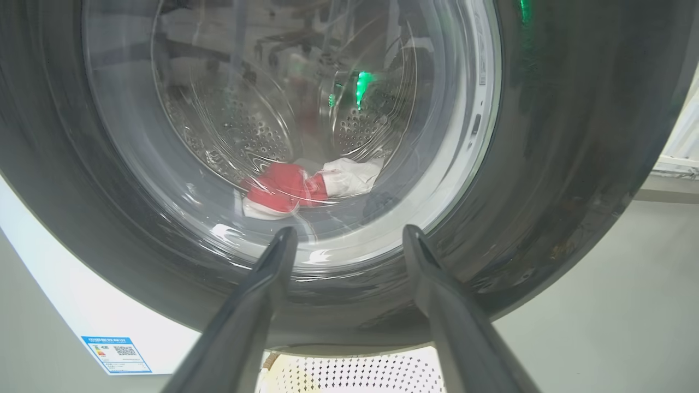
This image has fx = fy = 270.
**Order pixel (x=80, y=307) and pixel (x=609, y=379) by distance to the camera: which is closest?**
pixel (x=80, y=307)

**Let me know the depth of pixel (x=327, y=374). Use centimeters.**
around 43.1 centimetres

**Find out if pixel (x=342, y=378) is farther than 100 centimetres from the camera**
no

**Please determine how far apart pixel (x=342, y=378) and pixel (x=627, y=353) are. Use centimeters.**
around 65.3 centimetres

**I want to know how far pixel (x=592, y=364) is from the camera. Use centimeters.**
around 54.3 centimetres

